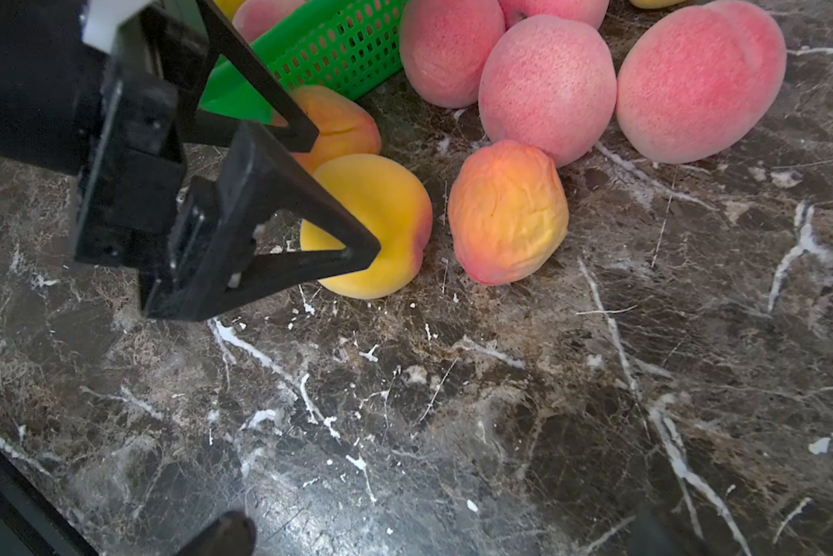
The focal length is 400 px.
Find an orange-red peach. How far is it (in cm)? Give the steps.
Location: (507, 208)
Edges: (451, 229), (563, 193)
Size in the image = sqrt((563 - 451)^2 + (229 - 193)^2) = 118 px
True size ≈ 6.3 cm
Depth = focal length * true size / size in the image = 400 * 6.3 / 118 = 21.4 cm
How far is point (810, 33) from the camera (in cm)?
27.8
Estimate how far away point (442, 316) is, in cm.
26.5
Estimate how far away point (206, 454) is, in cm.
26.8
